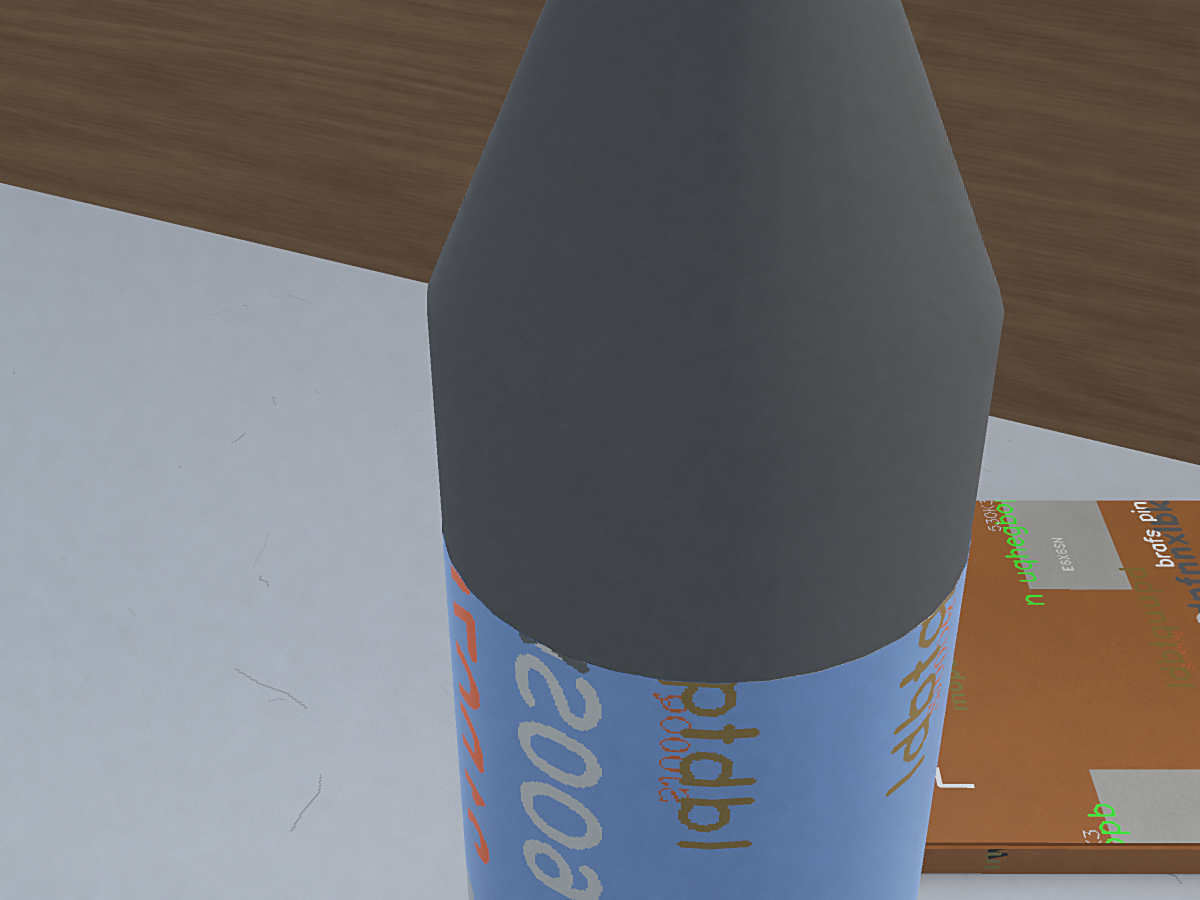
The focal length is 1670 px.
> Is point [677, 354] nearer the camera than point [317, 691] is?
yes
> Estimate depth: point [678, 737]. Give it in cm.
21.6 cm
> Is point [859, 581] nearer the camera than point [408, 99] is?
yes
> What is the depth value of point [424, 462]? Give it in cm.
51.7 cm
